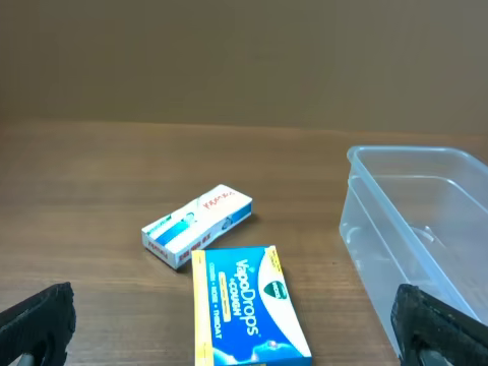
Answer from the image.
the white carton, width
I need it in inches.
1.9
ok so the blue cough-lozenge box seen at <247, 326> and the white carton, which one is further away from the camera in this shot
white carton
